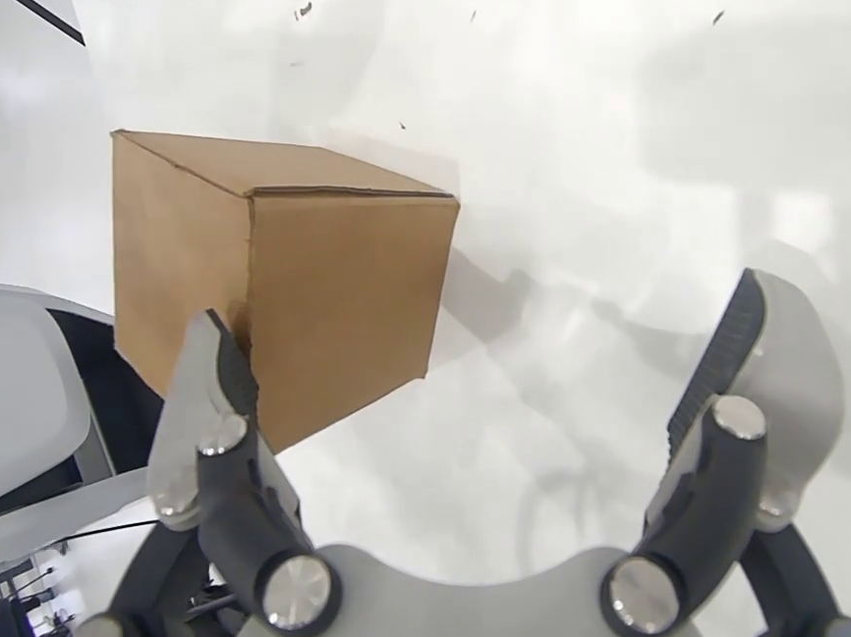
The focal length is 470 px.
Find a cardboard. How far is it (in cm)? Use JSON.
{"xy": [319, 253], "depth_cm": 12.0}
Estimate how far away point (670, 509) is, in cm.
6.6
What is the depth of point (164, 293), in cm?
13.0
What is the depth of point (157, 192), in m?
0.126
